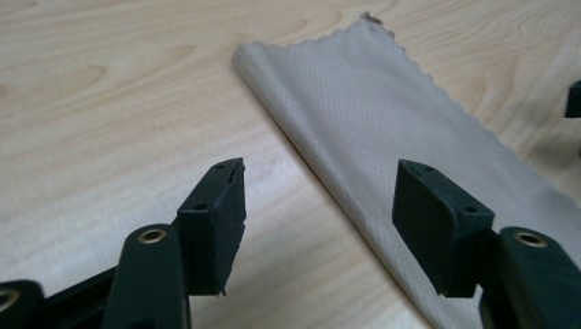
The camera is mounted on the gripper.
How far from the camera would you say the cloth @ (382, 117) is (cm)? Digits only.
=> 18.1
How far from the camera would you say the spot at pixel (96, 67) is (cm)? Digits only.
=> 15.7
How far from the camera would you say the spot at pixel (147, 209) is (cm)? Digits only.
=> 12.6
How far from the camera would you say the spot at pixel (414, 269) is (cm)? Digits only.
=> 13.5
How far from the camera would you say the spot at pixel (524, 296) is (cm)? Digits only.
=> 5.1
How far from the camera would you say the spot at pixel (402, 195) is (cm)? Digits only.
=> 8.9
